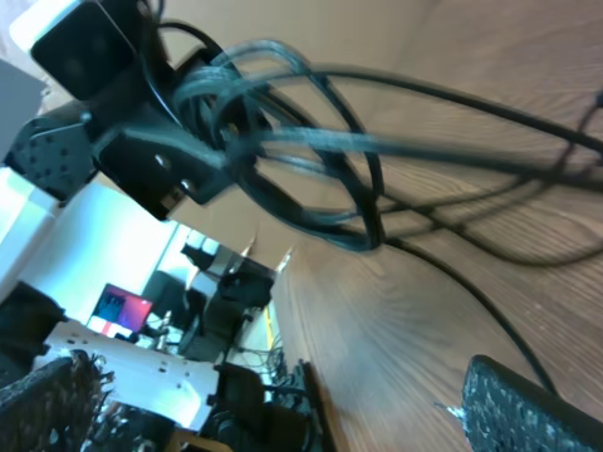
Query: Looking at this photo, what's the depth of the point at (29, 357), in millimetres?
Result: 405 mm
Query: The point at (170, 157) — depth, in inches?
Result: 9 in
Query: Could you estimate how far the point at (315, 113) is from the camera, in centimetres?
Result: 100 cm
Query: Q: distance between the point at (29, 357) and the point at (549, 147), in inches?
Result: 23 in
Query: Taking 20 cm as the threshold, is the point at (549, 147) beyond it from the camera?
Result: Yes
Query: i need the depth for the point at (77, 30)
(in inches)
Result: 8 in
